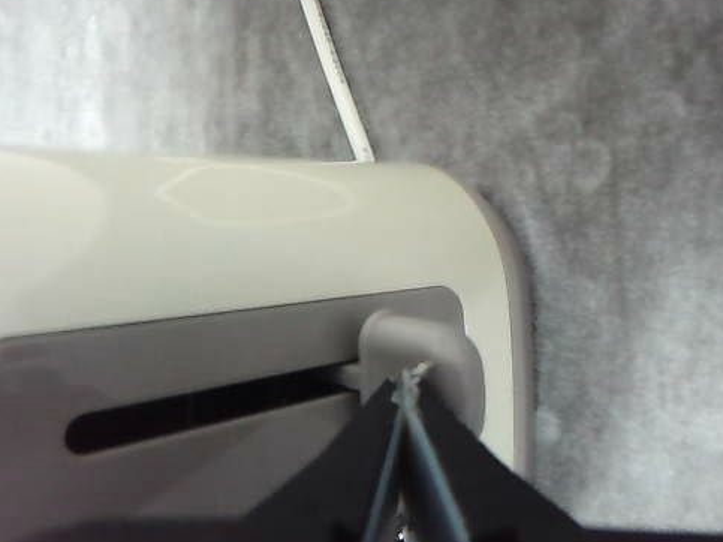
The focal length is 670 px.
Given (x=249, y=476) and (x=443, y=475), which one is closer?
(x=443, y=475)

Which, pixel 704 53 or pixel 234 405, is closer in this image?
pixel 234 405

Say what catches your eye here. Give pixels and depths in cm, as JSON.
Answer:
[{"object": "button", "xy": [419, 337], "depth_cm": 14.7}]

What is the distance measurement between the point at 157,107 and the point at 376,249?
0.302 m

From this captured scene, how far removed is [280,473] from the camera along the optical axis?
0.468ft

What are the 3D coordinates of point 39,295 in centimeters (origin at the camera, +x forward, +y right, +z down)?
(11.8, -5.3, 0.4)

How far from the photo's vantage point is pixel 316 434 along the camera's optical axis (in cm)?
14.8

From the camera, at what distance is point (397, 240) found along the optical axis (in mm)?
170

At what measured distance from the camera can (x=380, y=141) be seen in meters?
0.265

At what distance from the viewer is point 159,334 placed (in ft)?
0.418

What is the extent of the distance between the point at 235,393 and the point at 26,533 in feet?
0.149

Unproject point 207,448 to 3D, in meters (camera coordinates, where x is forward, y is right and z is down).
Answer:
(0.133, -0.029, 0.034)

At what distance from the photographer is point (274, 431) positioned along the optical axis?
0.467ft

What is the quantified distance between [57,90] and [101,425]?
50.5cm

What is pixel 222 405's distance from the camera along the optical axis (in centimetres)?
14.3

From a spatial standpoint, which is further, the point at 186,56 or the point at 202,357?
the point at 186,56

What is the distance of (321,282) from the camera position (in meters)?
0.151

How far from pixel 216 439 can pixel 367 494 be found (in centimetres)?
5.6
